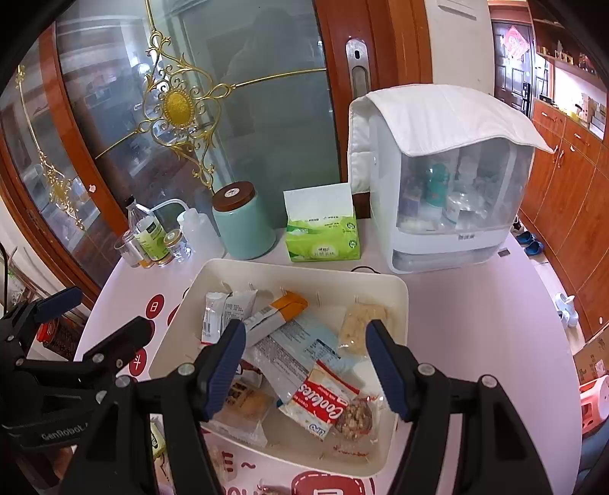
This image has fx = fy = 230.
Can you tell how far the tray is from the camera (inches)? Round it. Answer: 13
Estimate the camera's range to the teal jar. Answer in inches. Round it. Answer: 16
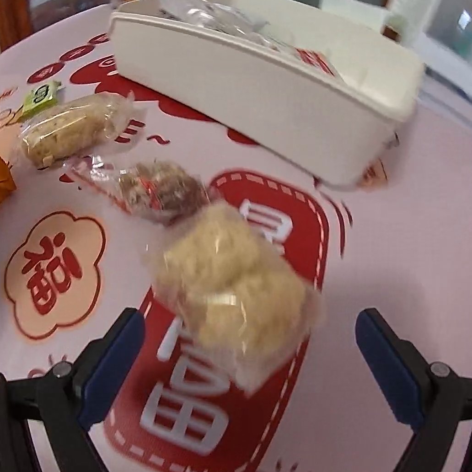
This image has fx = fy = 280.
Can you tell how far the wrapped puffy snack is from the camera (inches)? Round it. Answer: 5
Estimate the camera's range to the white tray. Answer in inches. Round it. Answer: 7
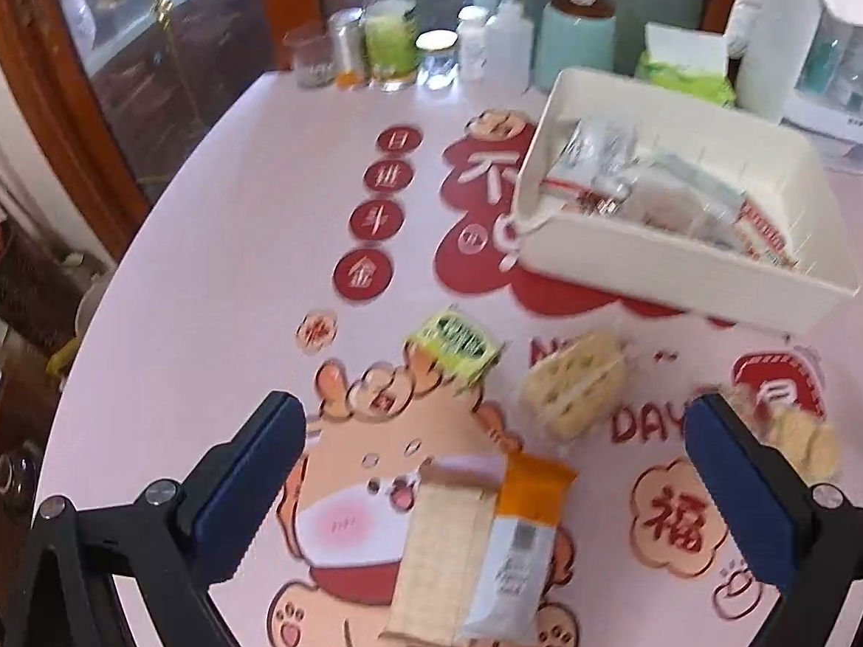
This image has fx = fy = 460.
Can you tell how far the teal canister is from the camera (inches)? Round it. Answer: 20
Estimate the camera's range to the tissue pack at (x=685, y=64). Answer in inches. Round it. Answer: 21
